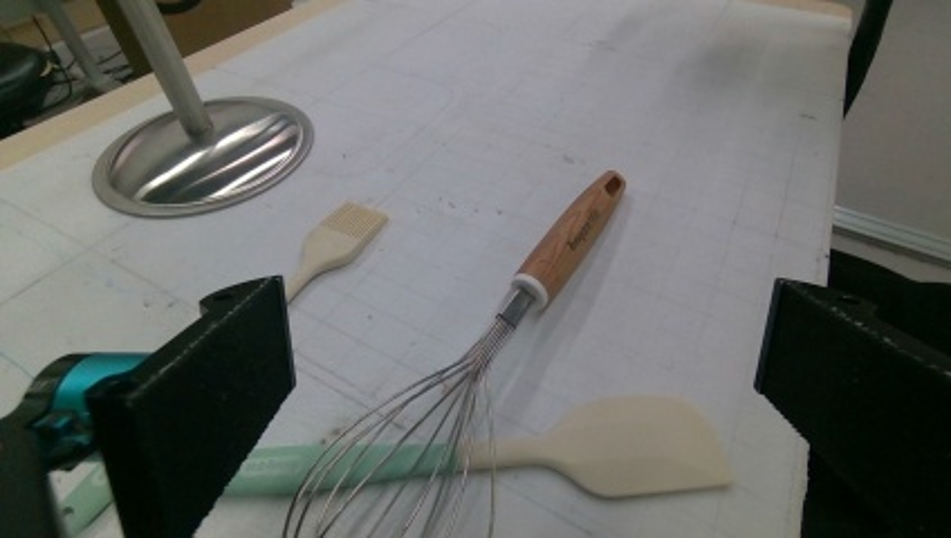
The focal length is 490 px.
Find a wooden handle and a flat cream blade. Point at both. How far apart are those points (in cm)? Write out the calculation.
Wooden handle: pixel (573, 243), depth ≈ 24.9 cm
Flat cream blade: pixel (611, 447), depth ≈ 19.6 cm
Offset in the image plane ≈ 8.5 cm
Depth offset = 24.9 - 19.6 = 5.3 cm
Distance = √(offset in the image plane² + depth offset²) = √(8.5² + 5.3²) = 10.0 cm
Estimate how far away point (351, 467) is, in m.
0.190
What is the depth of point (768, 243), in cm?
27.8
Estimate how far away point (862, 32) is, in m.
0.467
